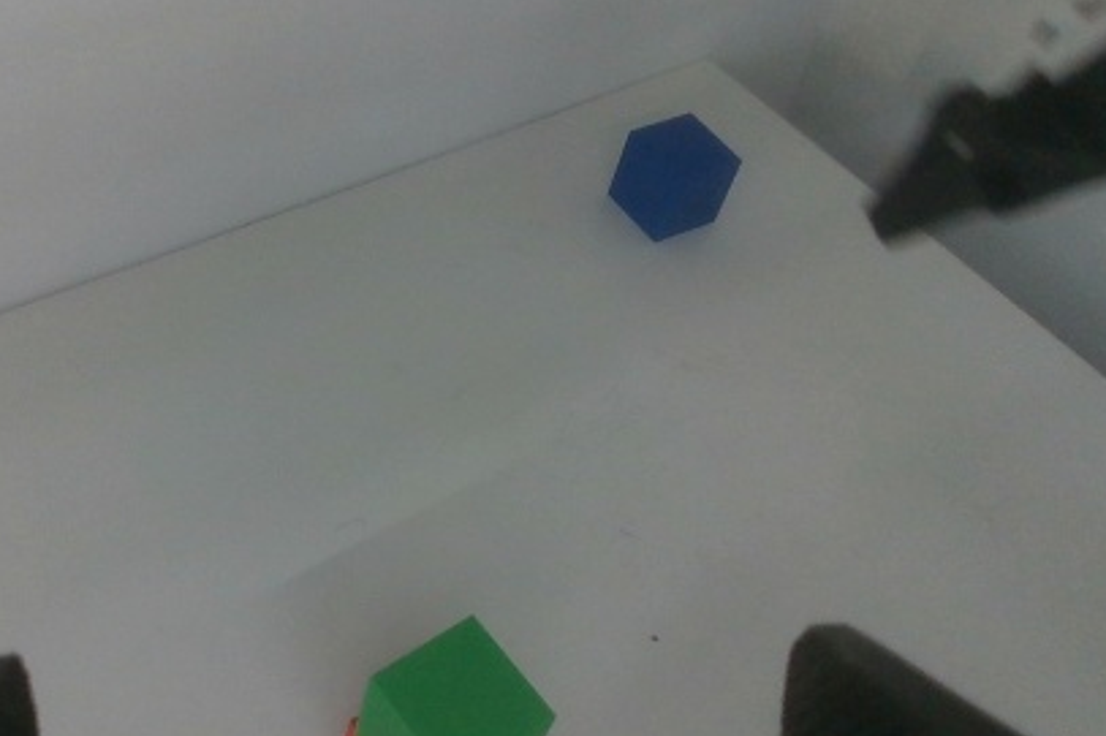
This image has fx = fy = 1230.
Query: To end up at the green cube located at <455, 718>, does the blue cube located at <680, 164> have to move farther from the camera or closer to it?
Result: Closer.
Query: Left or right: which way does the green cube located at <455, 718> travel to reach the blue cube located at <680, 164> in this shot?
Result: Right.
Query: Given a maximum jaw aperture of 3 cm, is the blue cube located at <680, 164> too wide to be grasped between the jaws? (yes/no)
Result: Yes.
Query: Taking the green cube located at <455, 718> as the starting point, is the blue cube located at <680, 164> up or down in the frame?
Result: Up.
